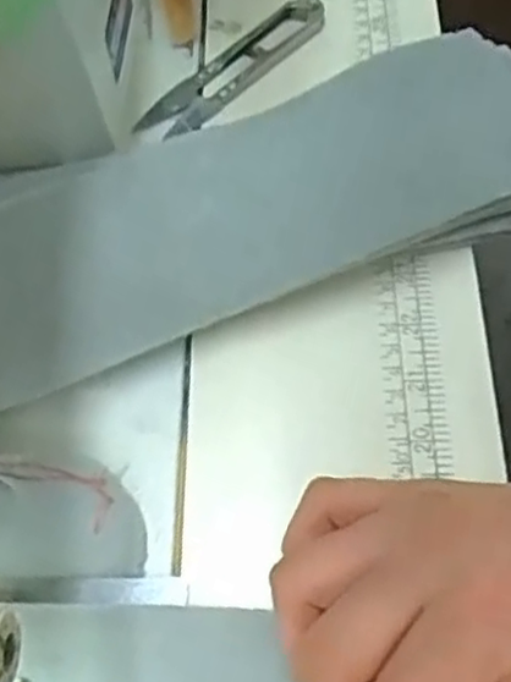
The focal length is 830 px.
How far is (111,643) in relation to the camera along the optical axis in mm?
282

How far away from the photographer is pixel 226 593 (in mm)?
291

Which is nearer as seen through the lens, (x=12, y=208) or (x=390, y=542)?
(x=390, y=542)

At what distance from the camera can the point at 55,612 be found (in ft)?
0.939

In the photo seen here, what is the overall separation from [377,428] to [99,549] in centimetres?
11.3

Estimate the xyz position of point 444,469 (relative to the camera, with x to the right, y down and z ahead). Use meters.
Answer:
(0.071, 0.048, 0.309)

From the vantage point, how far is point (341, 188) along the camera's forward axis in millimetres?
334

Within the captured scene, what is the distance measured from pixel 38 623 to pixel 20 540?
33mm

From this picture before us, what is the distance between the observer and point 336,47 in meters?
0.420

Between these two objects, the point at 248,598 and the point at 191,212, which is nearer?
the point at 248,598

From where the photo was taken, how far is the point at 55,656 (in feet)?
0.921

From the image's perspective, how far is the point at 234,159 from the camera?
0.332 m

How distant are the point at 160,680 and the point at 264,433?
0.094m

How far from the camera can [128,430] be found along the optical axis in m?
0.326

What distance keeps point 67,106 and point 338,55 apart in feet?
0.476

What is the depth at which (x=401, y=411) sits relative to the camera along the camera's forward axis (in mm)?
323

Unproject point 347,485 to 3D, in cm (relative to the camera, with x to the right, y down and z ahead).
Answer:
(3.1, 4.8, 27.7)

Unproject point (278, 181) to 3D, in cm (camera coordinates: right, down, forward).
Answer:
(0.9, -6.4, 33.3)

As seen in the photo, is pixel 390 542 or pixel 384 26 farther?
pixel 384 26

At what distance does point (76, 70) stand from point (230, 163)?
0.253 ft

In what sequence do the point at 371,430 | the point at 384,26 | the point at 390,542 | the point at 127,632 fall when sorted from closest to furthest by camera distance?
the point at 390,542
the point at 127,632
the point at 371,430
the point at 384,26

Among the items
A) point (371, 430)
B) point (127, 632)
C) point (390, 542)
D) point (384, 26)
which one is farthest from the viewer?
point (384, 26)

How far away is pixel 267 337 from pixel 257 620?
0.108 meters
